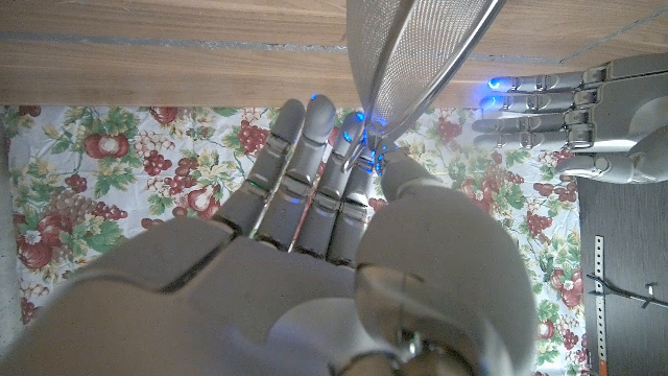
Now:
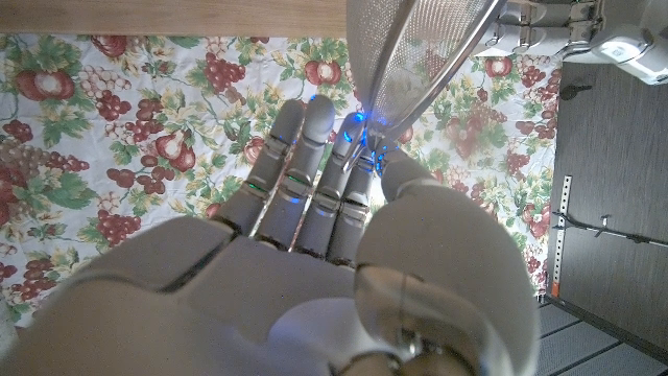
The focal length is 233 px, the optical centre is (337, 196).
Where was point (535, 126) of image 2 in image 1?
[555, 189]
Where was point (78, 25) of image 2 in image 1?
[142, 100]
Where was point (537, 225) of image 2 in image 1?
[568, 293]
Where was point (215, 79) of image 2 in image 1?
[247, 142]
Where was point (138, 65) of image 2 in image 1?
[183, 130]
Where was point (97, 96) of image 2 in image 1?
[145, 155]
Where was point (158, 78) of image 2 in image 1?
[198, 141]
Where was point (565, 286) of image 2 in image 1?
[614, 366]
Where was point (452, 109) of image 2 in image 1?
[466, 170]
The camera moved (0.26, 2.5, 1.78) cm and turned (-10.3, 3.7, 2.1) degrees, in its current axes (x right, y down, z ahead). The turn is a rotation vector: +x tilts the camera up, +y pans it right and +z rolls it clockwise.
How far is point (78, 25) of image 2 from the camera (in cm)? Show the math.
Same point in image 1: (142, 100)
Lens distortion: small, but non-square pixels can throw off triangulation
Estimated depth ≈ 43.6 cm
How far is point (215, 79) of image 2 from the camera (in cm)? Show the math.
Same point in image 1: (247, 142)
Lens distortion: small, but non-square pixels can throw off triangulation
Estimated depth ≈ 54.5 cm
